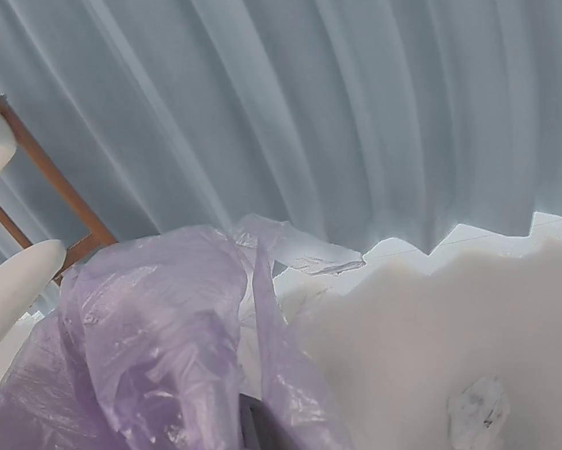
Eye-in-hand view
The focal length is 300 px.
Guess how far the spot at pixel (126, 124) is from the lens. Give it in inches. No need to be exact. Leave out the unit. 23
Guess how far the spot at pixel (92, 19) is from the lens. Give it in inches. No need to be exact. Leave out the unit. 19
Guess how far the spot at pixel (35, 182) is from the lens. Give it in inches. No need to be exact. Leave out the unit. 26
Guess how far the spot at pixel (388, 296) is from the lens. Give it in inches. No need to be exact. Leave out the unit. 25
